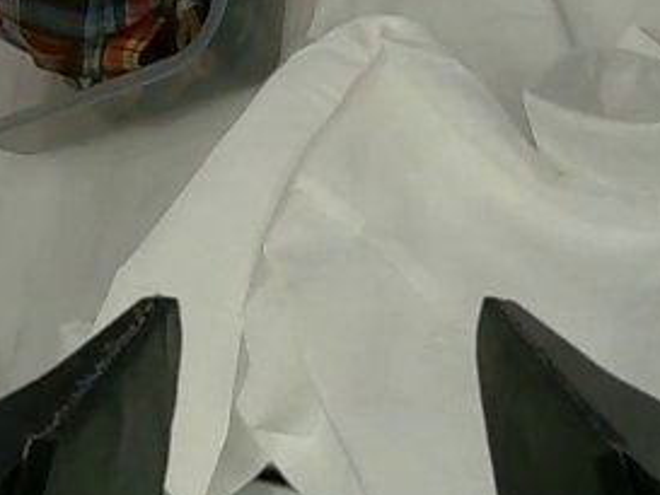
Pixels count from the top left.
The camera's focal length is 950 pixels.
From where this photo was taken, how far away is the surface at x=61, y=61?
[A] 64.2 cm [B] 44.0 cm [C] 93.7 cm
[A]
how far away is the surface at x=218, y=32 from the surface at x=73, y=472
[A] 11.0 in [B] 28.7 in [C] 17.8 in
[C]
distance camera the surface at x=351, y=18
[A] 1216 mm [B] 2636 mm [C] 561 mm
[C]
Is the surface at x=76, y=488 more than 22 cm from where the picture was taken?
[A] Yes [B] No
[B]
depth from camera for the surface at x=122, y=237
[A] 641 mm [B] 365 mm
[A]
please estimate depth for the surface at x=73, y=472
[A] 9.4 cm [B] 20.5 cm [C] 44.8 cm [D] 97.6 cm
[A]
